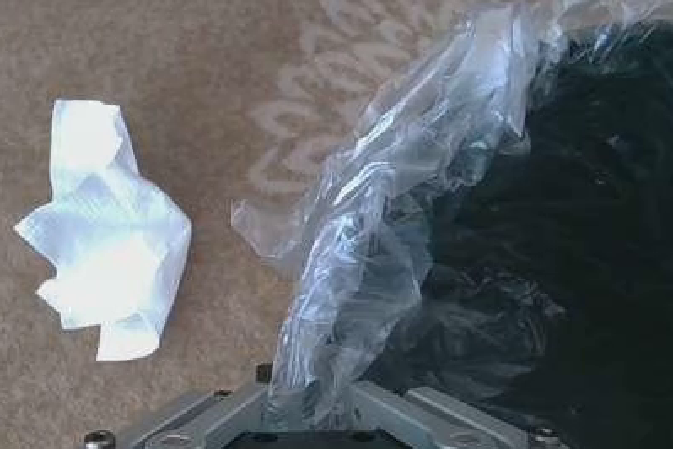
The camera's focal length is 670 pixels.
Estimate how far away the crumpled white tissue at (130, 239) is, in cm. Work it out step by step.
Physical span ≈ 11.2 cm
Endpoints: (35, 209), (186, 258)
Apparent span = √((186 − 35)² + (258 − 209)²) = 159 px
Distance = focal length × physical span ÷ apparent span = 670 × 11.2 ÷ 159 = 47.2 cm
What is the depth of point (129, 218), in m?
0.453
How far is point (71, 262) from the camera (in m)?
0.440
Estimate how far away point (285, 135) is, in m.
0.545
